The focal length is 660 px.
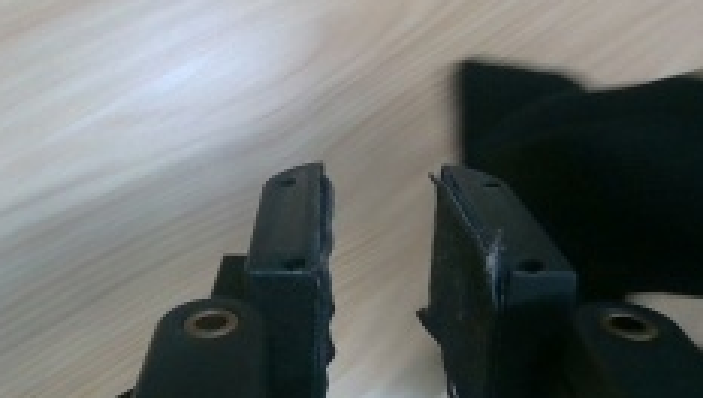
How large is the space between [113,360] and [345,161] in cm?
10.4

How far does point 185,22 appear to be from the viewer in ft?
0.749

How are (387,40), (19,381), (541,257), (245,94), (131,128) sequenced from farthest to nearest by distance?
1. (387,40)
2. (245,94)
3. (131,128)
4. (19,381)
5. (541,257)

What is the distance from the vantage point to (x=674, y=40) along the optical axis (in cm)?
34.3

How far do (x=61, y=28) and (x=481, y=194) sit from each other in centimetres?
16.9

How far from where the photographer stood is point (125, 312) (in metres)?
0.190

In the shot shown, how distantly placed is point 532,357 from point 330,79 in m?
0.183

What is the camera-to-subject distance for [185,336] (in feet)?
0.228

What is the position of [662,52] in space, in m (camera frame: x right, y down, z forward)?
(0.156, -0.074, 0.335)

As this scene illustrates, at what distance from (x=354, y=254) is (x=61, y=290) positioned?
9.5 cm

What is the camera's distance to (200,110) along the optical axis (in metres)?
0.220

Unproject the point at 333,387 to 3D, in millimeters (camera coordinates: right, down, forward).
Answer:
(-6, 60, 210)

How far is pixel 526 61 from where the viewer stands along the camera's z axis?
0.960 ft

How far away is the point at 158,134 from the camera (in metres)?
0.211

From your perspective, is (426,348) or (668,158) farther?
(426,348)

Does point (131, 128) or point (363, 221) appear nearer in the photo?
point (131, 128)

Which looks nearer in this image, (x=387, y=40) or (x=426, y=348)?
(x=426, y=348)

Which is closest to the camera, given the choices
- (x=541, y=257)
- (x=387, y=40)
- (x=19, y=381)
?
(x=541, y=257)

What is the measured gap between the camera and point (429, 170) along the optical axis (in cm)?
25.2

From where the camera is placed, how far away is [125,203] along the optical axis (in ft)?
0.655

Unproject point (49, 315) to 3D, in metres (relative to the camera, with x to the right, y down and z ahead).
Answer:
(-0.085, 0.033, 0.181)

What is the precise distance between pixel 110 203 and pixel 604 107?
0.144 metres
